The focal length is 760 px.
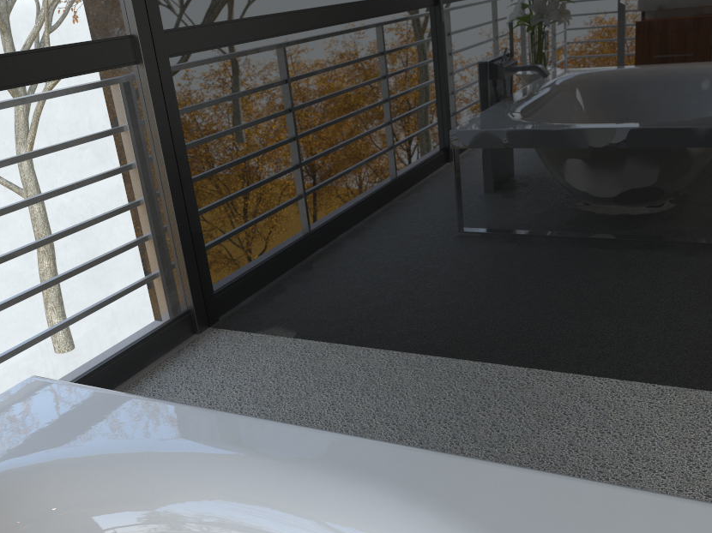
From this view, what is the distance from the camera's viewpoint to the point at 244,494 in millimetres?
1111

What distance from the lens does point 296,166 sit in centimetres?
246

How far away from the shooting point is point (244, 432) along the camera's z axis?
4.01ft

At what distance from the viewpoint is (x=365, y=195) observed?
2385mm

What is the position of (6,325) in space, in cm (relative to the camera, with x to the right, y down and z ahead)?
(-168, 28, 369)

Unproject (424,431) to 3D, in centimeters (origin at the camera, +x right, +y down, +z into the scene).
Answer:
(19, 45, 207)

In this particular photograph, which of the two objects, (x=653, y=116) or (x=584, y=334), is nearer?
(x=653, y=116)

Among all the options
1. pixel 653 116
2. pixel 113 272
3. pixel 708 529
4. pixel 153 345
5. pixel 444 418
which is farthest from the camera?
pixel 113 272

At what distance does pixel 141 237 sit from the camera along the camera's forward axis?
21.5 feet

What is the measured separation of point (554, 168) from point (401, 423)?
0.82 metres

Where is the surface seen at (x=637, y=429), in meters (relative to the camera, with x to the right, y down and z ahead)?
(0.73, 0.43, 1.97)

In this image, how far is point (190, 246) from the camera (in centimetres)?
278

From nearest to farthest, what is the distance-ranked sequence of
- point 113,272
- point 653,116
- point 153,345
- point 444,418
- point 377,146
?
point 653,116 < point 444,418 < point 377,146 < point 153,345 < point 113,272

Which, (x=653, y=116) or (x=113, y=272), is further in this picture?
(x=113, y=272)

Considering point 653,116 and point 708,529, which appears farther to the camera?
point 653,116

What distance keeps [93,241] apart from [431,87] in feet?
8.68

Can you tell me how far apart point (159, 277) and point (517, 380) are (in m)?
4.82

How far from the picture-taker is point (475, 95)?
6.92 feet

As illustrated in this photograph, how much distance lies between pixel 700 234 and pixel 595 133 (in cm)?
38

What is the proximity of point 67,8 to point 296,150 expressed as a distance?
17505 millimetres

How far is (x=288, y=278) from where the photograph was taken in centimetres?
264

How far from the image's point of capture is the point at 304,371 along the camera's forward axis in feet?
8.15

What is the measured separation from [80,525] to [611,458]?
1.27 metres
